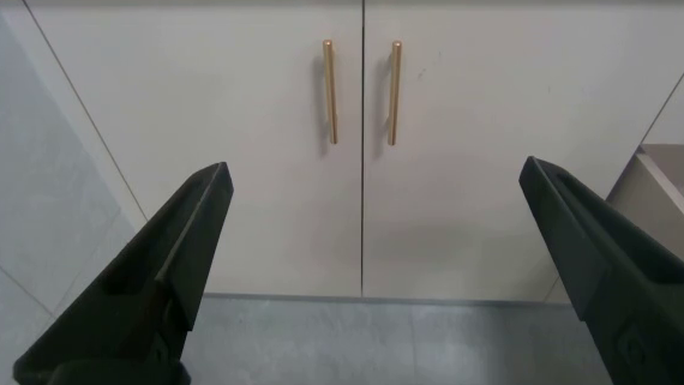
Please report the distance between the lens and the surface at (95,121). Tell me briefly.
22.0 inches from the camera.

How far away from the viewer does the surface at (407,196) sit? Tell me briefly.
Close to 24.4 inches.

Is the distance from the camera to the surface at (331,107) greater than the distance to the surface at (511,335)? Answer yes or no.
no

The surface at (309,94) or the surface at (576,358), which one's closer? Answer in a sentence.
The surface at (309,94) is the nearer one.

